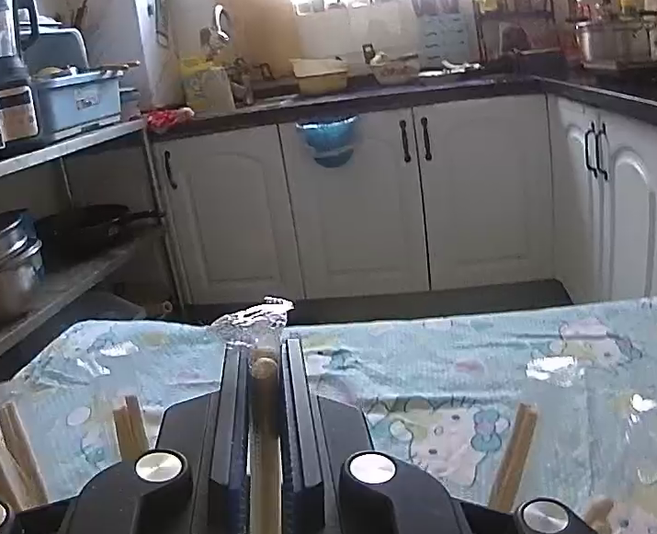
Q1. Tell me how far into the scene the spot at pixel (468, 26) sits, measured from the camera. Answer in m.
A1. 1.95

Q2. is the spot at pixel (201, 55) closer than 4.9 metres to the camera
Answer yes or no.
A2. yes

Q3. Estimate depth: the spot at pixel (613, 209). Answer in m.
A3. 1.12

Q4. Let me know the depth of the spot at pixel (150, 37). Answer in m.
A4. 1.95

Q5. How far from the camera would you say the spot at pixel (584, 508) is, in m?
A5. 0.31

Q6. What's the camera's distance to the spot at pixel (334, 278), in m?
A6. 1.83

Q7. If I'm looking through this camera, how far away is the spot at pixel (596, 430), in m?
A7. 0.38

